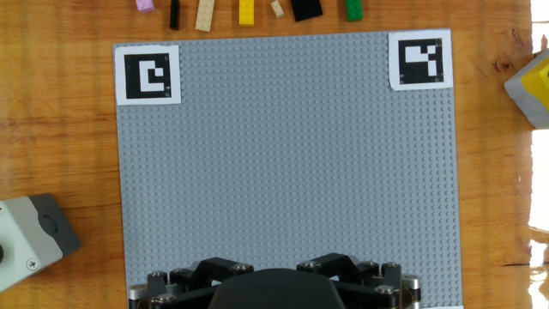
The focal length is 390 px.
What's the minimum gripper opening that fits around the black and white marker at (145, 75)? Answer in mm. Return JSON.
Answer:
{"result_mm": 71}
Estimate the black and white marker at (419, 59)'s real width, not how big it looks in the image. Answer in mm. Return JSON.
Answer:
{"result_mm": 70}
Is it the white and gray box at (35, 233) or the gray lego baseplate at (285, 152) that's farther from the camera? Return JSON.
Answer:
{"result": "gray lego baseplate"}
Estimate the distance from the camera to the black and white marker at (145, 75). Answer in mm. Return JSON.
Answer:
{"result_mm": 439}
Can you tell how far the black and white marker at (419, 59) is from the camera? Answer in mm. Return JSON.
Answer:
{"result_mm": 442}
